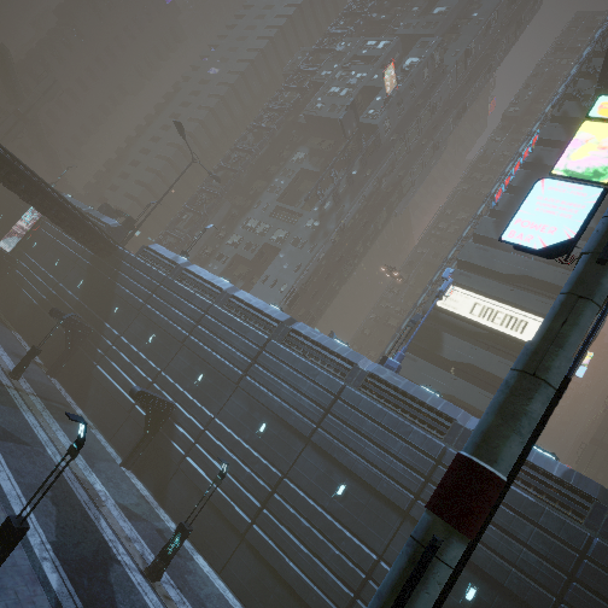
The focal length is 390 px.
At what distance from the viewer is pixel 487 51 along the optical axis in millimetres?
61269

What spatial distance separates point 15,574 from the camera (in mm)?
11031

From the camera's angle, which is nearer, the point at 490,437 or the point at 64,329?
the point at 490,437

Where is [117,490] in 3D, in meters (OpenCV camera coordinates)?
(-10.25, 10.26, 20.02)

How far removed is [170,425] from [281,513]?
9425 mm

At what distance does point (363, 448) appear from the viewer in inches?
760

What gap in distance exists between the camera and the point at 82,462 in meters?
20.3

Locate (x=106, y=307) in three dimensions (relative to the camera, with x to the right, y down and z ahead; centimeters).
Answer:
(-1686, 34, 3230)

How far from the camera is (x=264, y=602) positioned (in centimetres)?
1742

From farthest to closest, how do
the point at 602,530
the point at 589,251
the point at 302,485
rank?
the point at 302,485
the point at 602,530
the point at 589,251

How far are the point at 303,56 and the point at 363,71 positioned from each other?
628 inches

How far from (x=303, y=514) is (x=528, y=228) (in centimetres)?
1642

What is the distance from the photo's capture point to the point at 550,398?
259 inches

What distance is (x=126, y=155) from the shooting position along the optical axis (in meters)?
73.9

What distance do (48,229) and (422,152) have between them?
48300mm

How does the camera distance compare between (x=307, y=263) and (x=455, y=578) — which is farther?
(x=307, y=263)

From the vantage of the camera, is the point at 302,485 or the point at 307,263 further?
the point at 307,263

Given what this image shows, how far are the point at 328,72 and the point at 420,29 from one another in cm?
1344

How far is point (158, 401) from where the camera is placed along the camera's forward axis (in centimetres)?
2310

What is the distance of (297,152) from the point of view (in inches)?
2211

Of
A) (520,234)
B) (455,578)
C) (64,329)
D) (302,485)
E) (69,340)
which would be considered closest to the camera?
(455,578)

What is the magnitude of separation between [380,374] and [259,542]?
10.8 meters

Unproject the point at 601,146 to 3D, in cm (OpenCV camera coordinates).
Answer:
(671, -352, 936)
